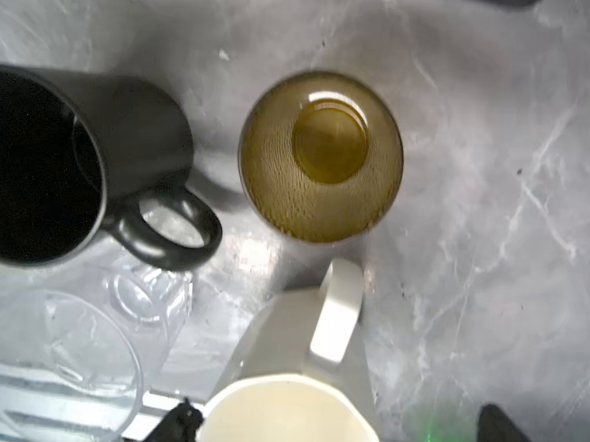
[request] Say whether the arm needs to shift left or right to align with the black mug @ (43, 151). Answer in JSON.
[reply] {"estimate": "left"}
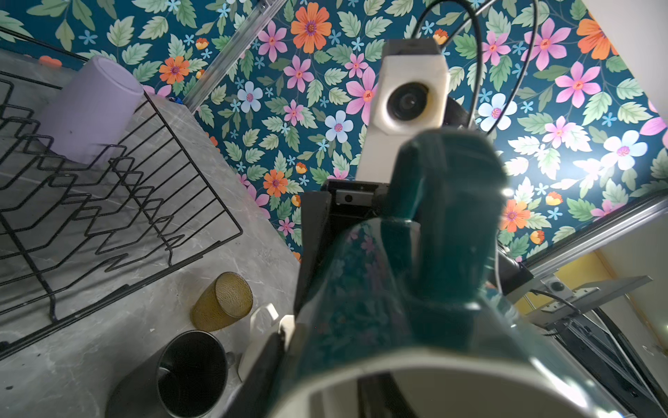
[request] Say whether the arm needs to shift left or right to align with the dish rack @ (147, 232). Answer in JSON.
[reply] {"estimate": "left"}
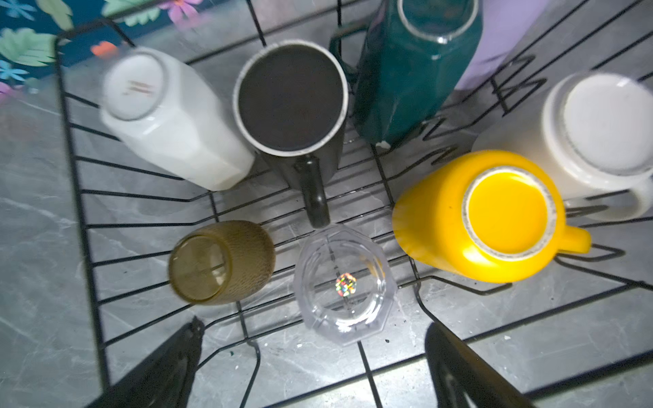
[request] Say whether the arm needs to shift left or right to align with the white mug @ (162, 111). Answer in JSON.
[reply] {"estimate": "left"}
